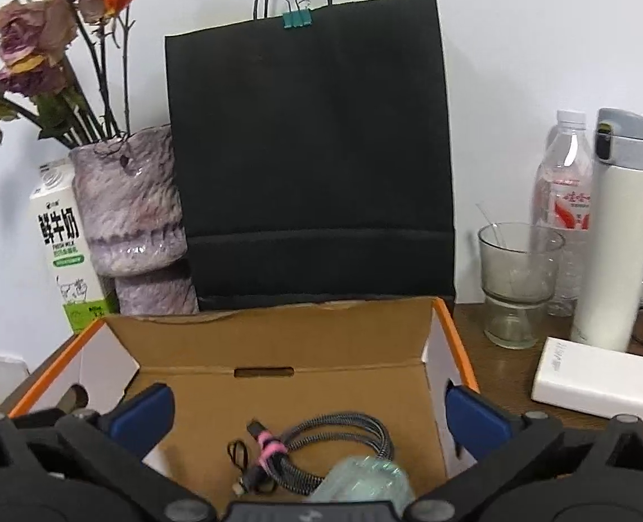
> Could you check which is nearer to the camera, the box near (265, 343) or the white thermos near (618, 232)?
The white thermos.
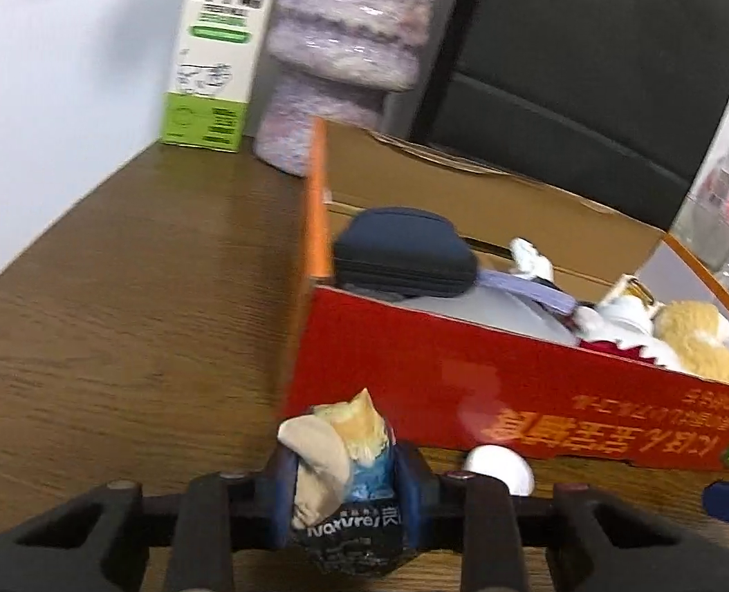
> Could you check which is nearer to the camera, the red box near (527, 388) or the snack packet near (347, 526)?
The snack packet.
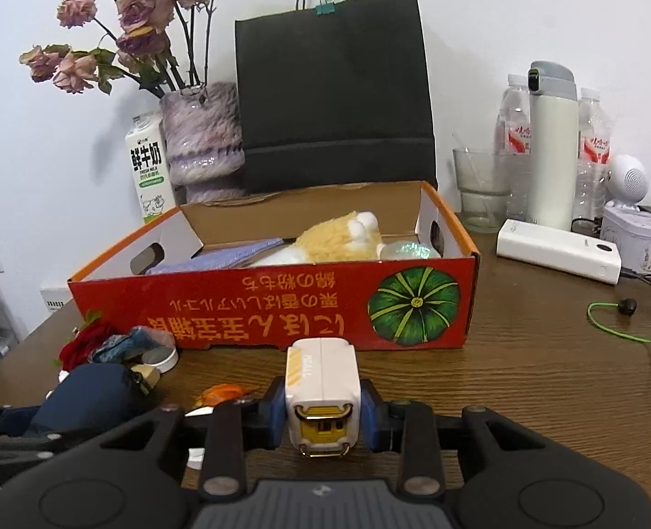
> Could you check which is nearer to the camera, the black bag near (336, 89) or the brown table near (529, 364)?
The brown table.
